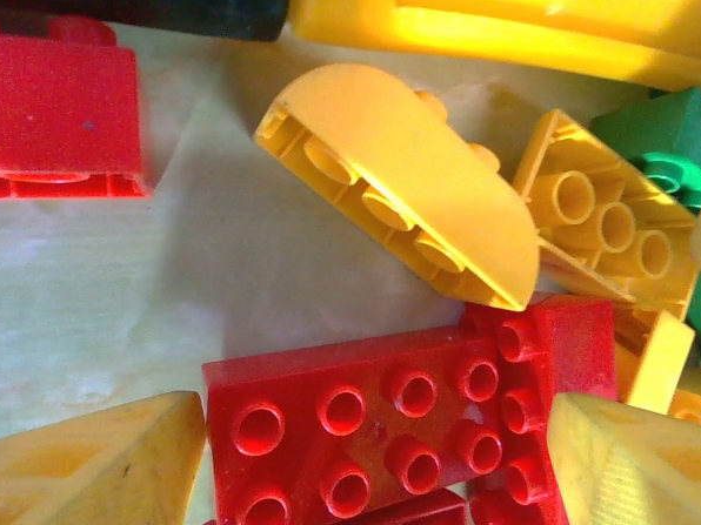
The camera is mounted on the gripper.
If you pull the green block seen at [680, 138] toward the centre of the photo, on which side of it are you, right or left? Left
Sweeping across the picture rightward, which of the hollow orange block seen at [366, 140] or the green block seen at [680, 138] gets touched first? The hollow orange block
